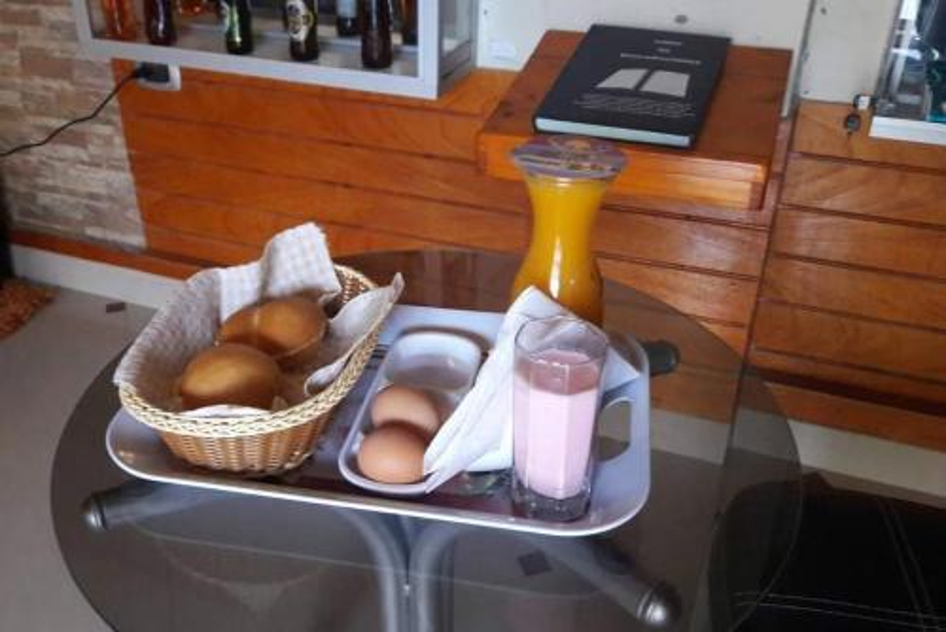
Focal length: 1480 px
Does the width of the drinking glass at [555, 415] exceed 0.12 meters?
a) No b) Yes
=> a
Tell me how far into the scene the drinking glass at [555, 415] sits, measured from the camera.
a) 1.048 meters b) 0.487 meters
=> a
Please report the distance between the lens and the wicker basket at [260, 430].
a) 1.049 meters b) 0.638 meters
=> a
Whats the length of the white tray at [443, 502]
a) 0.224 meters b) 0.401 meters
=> b
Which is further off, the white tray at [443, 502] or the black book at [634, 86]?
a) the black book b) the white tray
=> a
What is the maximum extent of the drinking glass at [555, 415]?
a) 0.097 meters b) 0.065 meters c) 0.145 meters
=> c
